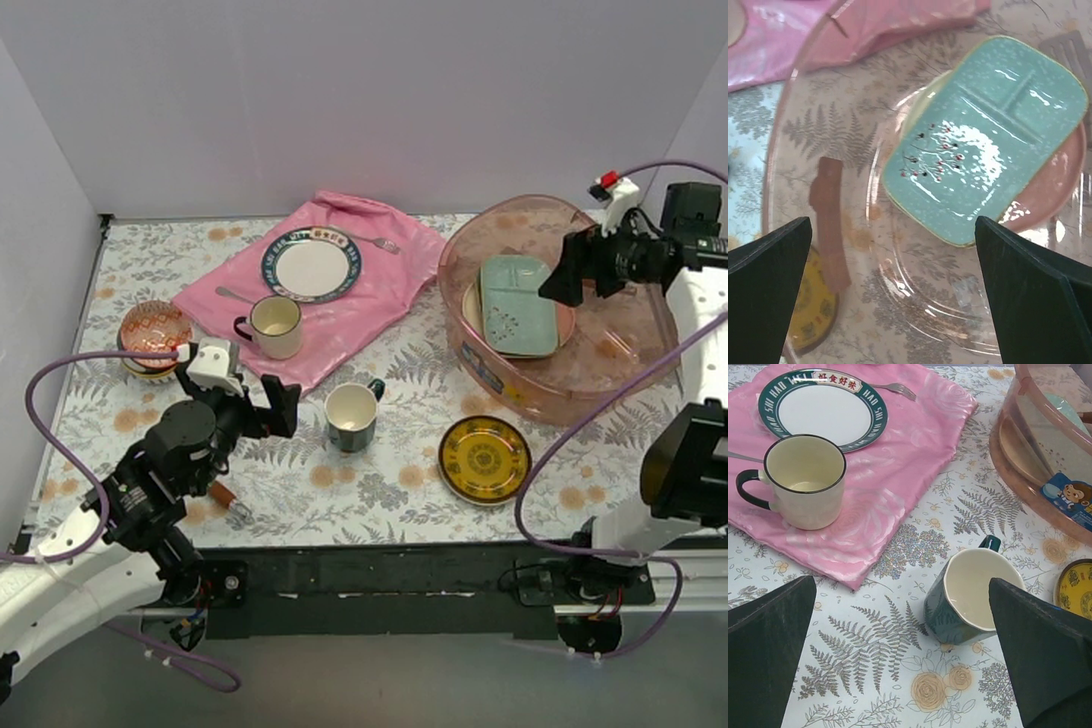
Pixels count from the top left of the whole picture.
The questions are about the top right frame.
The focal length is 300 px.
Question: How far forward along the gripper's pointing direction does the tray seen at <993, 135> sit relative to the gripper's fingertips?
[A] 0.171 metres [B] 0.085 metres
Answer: A

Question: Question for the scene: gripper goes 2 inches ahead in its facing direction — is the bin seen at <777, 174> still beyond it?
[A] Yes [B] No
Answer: A

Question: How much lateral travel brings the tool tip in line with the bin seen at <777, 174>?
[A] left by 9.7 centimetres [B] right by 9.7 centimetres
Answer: A

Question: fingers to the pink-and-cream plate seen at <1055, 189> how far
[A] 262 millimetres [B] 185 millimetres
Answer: A

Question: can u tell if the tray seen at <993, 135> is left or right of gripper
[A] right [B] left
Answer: A

